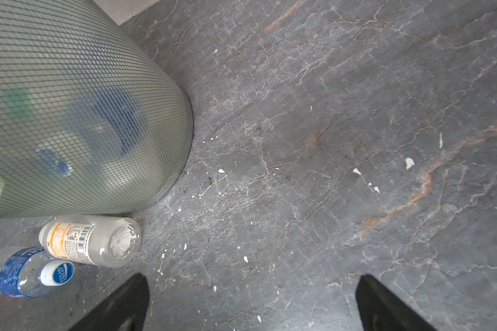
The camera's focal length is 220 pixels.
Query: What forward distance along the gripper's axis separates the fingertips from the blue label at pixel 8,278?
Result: approx. 135mm
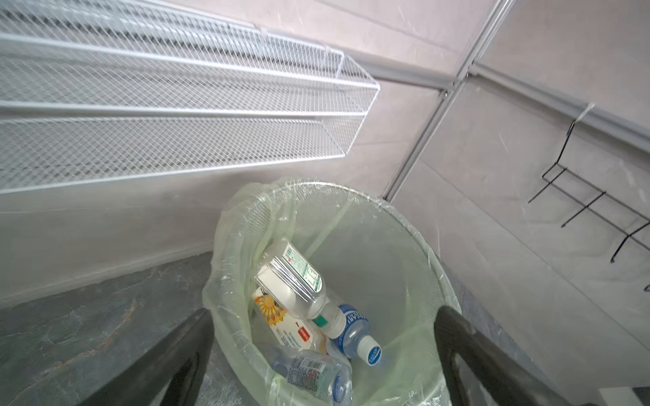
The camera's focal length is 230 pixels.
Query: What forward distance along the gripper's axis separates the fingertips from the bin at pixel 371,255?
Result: approx. 233mm
